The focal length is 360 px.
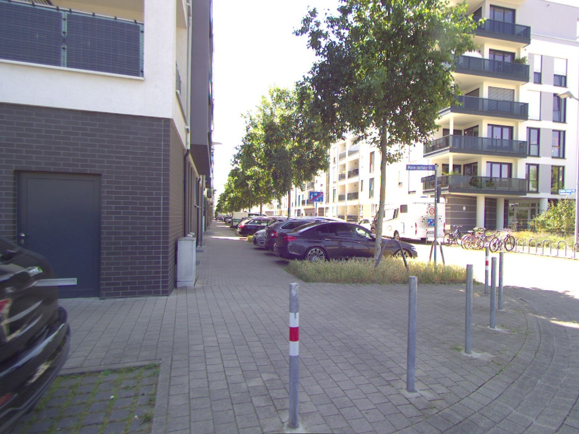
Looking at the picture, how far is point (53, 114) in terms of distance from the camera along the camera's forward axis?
5.84 m

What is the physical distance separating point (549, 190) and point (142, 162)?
32717 mm

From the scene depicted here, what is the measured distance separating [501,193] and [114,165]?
101 feet

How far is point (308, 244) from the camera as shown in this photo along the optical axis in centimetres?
1080

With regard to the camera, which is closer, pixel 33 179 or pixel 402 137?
pixel 33 179

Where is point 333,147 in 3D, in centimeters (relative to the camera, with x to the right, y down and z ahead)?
(656, -995, 5322)

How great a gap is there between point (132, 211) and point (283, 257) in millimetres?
6244

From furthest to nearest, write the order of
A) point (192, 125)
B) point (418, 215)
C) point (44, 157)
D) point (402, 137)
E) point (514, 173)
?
point (514, 173) → point (418, 215) → point (402, 137) → point (192, 125) → point (44, 157)

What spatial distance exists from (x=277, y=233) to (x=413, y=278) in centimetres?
437

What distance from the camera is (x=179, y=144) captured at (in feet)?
28.8

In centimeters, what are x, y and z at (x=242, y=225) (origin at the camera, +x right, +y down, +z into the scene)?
(-298, 51, 2311)

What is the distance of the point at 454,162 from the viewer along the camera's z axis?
29590 millimetres

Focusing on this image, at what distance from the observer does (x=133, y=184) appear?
6195 millimetres

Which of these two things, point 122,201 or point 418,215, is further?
point 418,215

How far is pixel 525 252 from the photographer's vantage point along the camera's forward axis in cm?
1463

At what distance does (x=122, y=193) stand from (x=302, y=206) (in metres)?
65.0

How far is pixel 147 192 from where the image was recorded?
6.21 m

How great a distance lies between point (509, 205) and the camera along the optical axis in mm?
36536

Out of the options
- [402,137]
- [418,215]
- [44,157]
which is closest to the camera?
[44,157]

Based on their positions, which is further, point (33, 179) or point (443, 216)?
point (443, 216)

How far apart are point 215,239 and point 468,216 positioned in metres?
20.7

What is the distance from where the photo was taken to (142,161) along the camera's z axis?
6.20m

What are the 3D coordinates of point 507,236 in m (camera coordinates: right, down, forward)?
(10.80, 0.94, 17.16)
